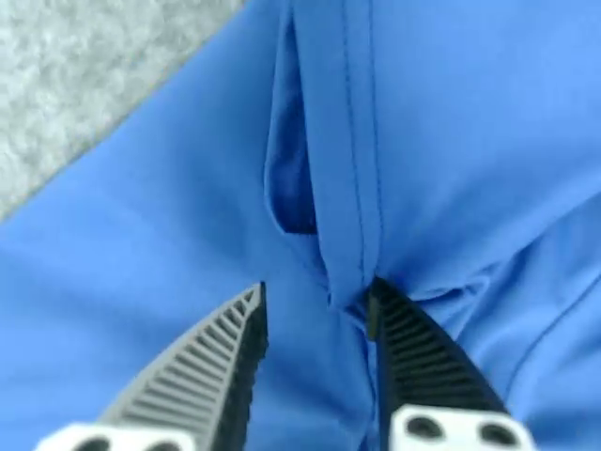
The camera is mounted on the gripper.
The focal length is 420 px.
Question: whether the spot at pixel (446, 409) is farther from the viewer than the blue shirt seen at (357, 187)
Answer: nope

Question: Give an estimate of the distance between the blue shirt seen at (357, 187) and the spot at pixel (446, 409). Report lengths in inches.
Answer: about 2.4 inches

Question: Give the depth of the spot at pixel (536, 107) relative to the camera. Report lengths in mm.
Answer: about 117 millimetres

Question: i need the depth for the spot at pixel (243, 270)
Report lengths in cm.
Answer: about 12.9 centimetres

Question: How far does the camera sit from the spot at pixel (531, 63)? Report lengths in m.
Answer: about 0.114 metres

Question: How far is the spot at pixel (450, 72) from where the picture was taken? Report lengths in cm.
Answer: about 11.3 centimetres

